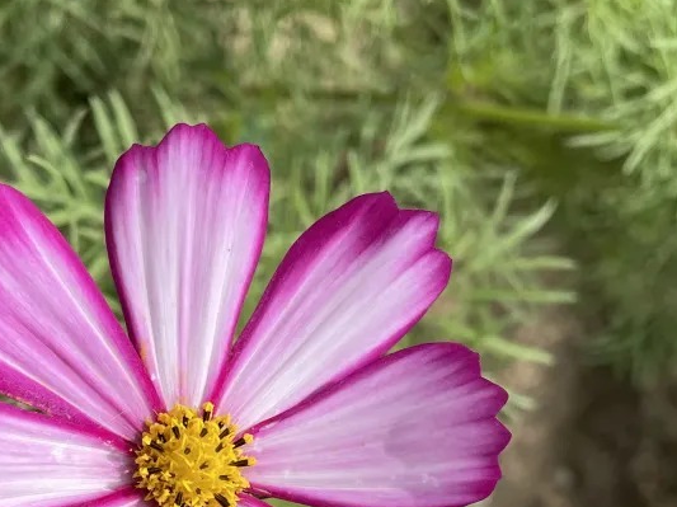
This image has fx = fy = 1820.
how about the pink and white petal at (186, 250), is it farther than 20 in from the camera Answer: no
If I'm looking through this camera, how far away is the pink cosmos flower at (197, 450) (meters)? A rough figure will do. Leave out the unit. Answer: 0.20
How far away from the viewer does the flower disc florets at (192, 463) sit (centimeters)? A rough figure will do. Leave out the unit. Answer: 20
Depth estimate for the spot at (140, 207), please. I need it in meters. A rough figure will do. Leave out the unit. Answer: 0.19
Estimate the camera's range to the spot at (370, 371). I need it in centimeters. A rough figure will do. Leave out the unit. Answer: 20
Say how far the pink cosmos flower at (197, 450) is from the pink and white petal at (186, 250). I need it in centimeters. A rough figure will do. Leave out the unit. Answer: 2
